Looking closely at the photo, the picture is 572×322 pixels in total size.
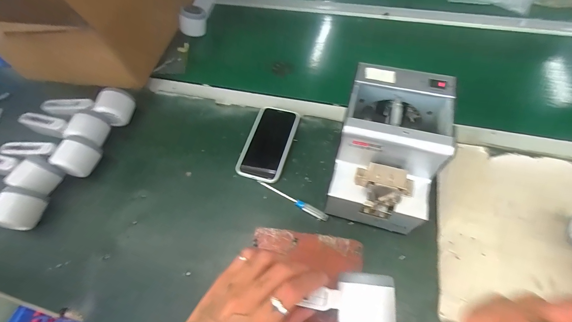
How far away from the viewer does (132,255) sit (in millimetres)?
454

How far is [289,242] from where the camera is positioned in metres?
0.359

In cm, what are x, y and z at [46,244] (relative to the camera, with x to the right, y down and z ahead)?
(-40.7, 14.2, 45.6)

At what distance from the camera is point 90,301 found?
429 millimetres

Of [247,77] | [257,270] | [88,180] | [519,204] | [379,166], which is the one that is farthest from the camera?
[247,77]

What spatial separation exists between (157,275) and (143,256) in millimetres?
57

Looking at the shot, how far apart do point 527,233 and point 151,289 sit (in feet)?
2.056

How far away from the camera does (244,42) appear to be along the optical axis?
0.964m

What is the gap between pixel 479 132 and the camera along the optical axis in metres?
0.469

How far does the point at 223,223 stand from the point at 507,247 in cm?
47.0

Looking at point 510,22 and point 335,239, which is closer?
point 335,239

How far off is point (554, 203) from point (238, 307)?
0.474 meters

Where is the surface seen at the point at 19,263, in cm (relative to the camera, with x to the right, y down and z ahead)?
(-44.4, 17.1, 44.7)

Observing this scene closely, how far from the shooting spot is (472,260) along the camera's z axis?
1.208 ft

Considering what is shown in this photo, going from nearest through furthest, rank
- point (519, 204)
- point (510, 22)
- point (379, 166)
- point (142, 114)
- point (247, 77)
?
point (379, 166)
point (519, 204)
point (142, 114)
point (510, 22)
point (247, 77)

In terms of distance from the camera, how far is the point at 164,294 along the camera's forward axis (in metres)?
0.527

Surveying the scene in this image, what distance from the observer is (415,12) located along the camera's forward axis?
68.1cm

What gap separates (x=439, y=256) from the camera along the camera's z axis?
0.374 metres

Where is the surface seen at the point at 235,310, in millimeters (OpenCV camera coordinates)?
(-45, 135, 241)

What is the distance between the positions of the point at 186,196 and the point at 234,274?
24.6 centimetres

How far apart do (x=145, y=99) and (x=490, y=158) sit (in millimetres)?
637

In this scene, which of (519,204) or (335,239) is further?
(519,204)

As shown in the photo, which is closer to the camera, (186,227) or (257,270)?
(257,270)
